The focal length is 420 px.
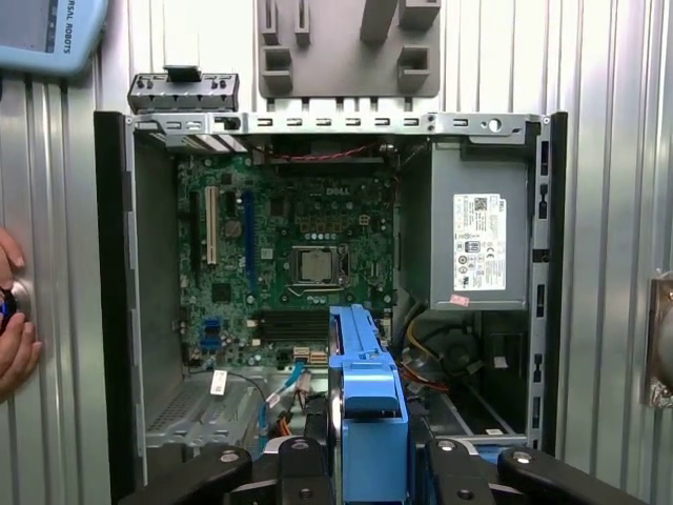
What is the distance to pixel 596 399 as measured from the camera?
1.658ft

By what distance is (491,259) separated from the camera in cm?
33.3

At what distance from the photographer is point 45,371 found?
19.41 inches

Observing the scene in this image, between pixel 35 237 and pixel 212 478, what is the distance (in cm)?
51.0

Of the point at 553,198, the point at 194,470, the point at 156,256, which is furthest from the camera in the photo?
the point at 156,256

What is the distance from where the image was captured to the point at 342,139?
320mm

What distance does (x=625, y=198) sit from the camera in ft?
1.603

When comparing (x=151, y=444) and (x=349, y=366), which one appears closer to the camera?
(x=349, y=366)

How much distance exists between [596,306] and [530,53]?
0.309 m

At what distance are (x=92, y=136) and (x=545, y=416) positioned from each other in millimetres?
543

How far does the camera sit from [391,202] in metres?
0.467

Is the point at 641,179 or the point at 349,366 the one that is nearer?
the point at 349,366

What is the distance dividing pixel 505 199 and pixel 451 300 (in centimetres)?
9.1

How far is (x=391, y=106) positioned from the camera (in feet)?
1.565

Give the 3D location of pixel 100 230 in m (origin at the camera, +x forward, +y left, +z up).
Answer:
(0.312, 0.178, 0.020)

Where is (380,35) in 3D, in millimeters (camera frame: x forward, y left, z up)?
(454, -48, 244)

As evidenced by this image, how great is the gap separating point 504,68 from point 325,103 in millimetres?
211

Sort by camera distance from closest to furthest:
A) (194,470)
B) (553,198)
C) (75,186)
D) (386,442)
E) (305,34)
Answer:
1. (194,470)
2. (386,442)
3. (553,198)
4. (305,34)
5. (75,186)

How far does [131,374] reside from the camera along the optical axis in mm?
324

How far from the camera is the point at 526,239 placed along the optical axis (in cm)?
33.1

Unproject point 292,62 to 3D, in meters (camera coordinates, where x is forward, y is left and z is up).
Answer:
(0.466, 0.049, 0.220)

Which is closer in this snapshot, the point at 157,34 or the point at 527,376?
the point at 527,376

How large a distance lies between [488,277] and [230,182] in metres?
0.289
